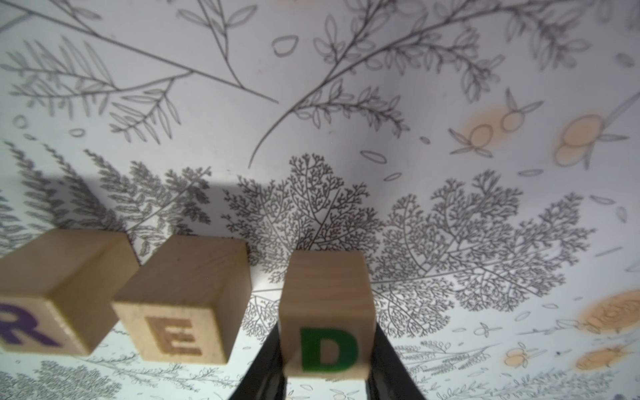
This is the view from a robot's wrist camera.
Operator: Tell me which of the surface at (413, 349) and the surface at (363, 212) sits nearer to the lens. Answer in a sentence.
Robot: The surface at (413, 349) and the surface at (363, 212) differ in depth, and the closer of them is the surface at (363, 212).
Operator: the surface at (497, 344) further than 0.3 metres from cam
Robot: No
Operator: Give the depth of the surface at (409, 138) relative to the camera. Answer in a sentence.
Robot: The camera sees the surface at (409, 138) at a depth of 0.069 metres.
Operator: Distance of the surface at (373, 138) from the lens? Answer in a sentence.
Robot: The surface at (373, 138) has a depth from the camera of 0.070 metres.
Operator: How far is the surface at (373, 138) from the surface at (457, 379)? Answer in a sentence.
Robot: The estimated distance from the surface at (457, 379) to the surface at (373, 138) is 0.149 metres.
Operator: Is the surface at (575, 197) farther from the camera than the surface at (457, 379)?
Robot: No
